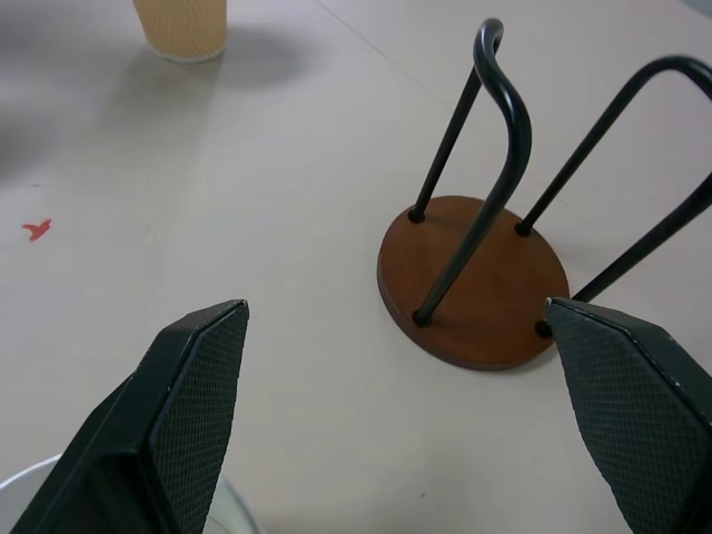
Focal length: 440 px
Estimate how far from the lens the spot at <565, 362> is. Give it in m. 0.096 meters.
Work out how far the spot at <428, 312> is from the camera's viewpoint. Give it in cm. 20.4 centimeters.
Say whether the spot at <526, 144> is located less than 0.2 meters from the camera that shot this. Yes.
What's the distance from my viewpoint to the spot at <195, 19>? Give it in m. 0.288 meters.
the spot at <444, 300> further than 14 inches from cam No.
